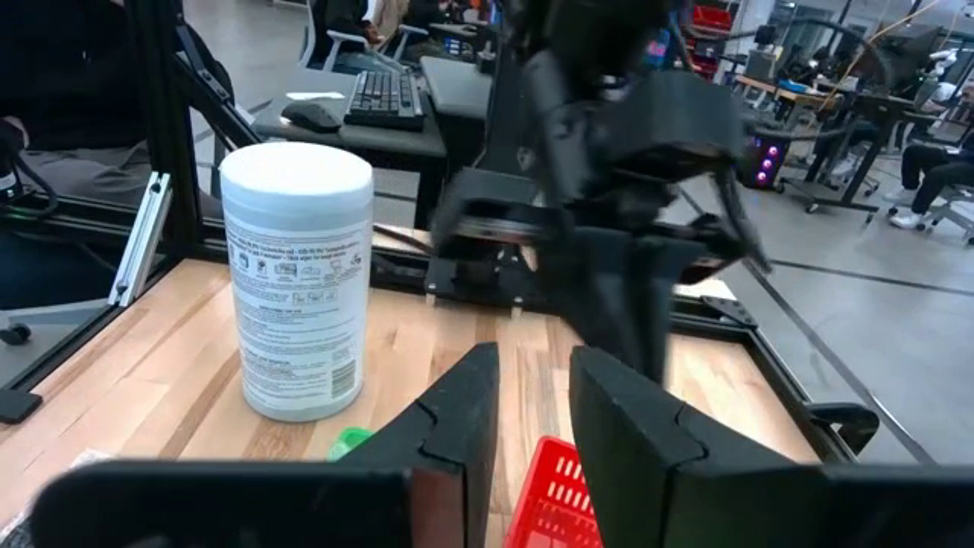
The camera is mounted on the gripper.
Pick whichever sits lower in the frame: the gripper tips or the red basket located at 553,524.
The red basket located at 553,524
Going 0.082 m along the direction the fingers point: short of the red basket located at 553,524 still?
Yes
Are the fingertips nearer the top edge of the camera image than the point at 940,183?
No
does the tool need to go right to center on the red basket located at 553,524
Yes
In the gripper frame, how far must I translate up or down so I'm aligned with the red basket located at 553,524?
Down by 0.259 m
